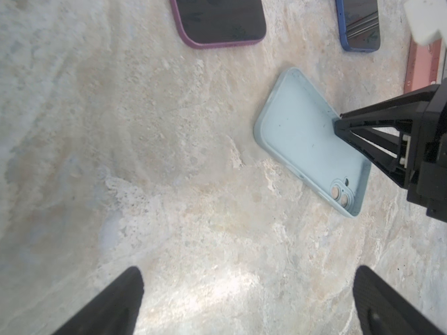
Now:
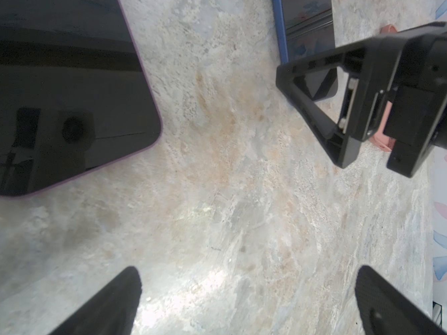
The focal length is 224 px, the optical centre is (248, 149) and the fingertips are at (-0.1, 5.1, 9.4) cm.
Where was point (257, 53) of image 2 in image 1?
[321, 3]
